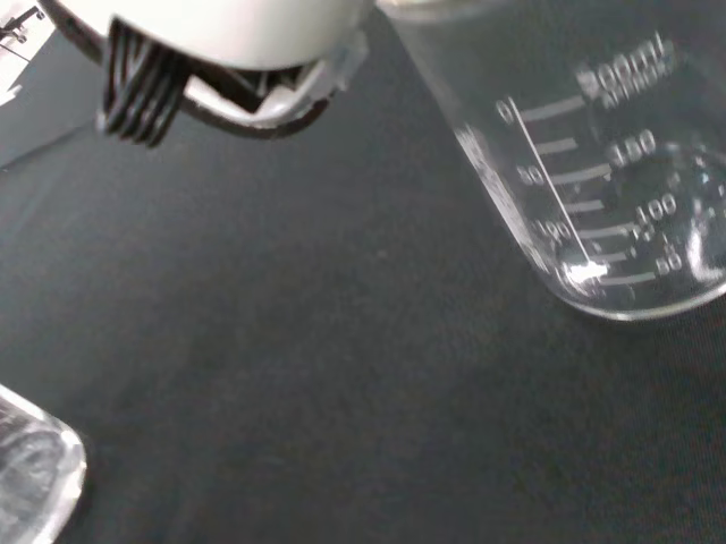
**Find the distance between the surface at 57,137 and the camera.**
544 mm

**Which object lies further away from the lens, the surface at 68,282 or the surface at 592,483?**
the surface at 68,282

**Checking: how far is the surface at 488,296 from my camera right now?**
211 mm

